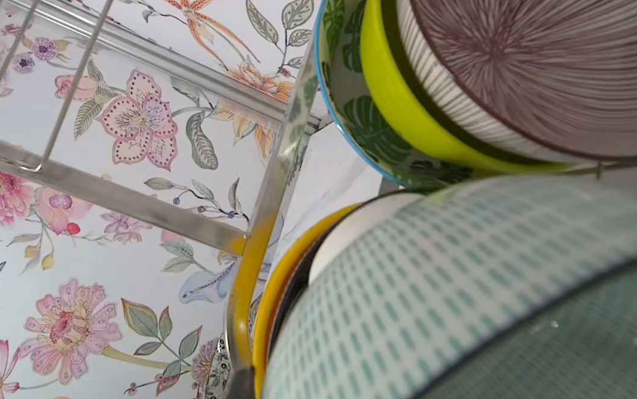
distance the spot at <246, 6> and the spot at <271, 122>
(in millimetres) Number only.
287
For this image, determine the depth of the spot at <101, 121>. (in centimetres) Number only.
67.1
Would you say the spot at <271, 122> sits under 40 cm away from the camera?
no
